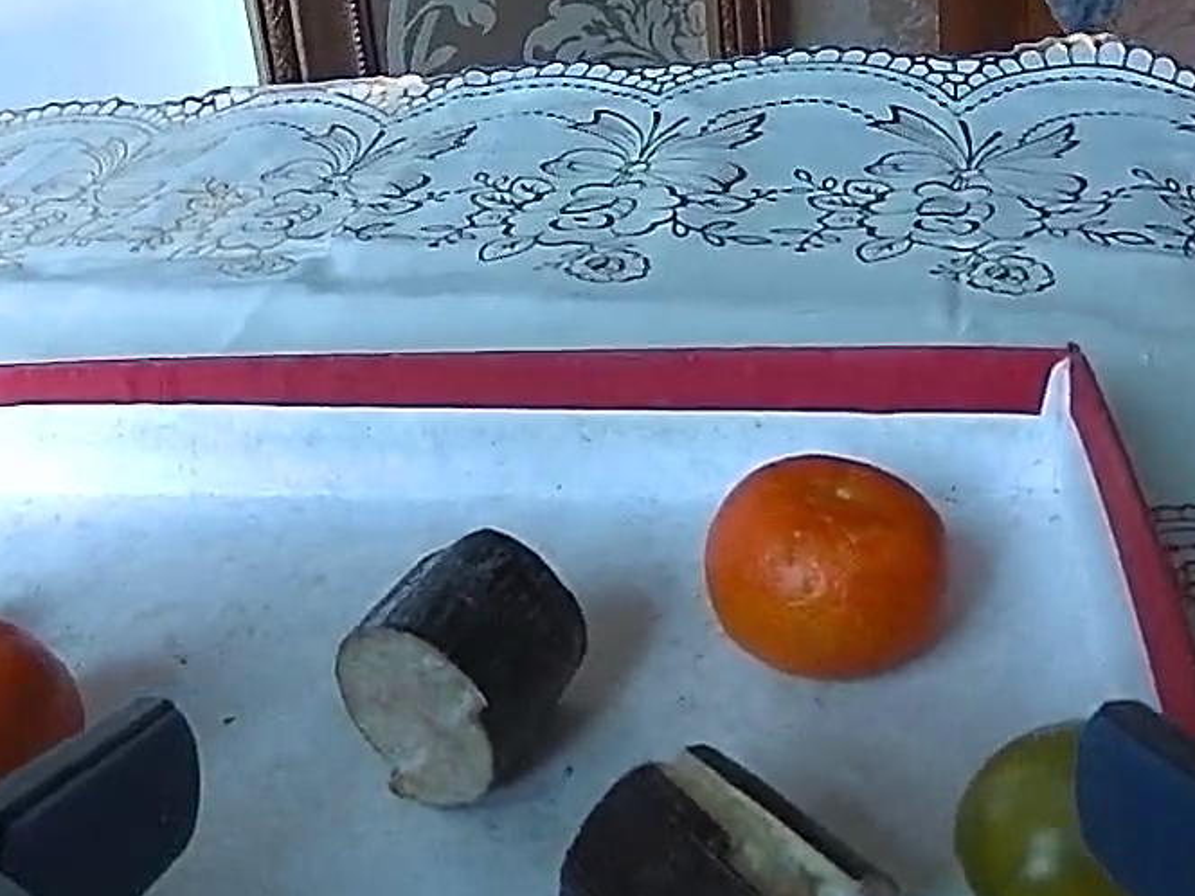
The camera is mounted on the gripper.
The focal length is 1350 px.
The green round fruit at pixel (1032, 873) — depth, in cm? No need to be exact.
approx. 17 cm
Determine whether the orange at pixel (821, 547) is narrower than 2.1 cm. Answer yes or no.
no
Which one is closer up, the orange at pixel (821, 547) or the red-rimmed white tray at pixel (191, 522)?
the orange
